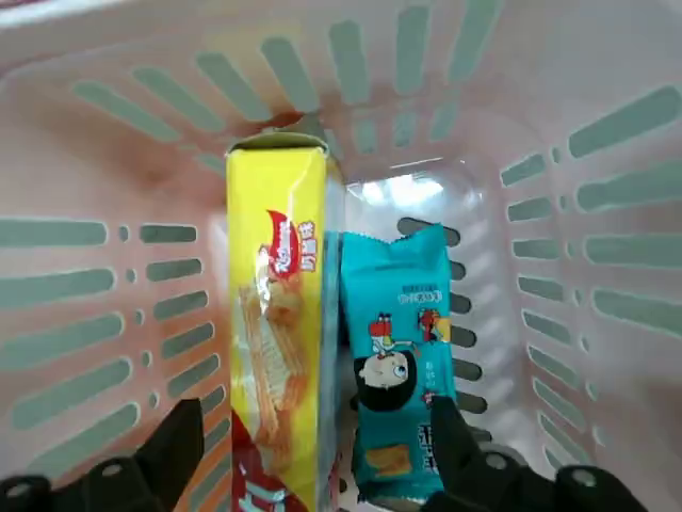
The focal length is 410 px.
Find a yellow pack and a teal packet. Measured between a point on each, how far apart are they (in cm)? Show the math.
Yellow pack: at (285, 191), depth ≈ 13.1 cm
Teal packet: at (394, 283), depth ≈ 19.2 cm
Gap in the image plane ≈ 5.4 cm
Depth gap = 19.2 - 13.1 = 6.1 cm
Distance = √(gap in the image plane² + depth gap²) = √(5.4² + 6.1²) = 8.1 cm
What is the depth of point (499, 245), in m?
0.210
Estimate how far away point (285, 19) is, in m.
0.088
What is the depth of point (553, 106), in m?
0.129
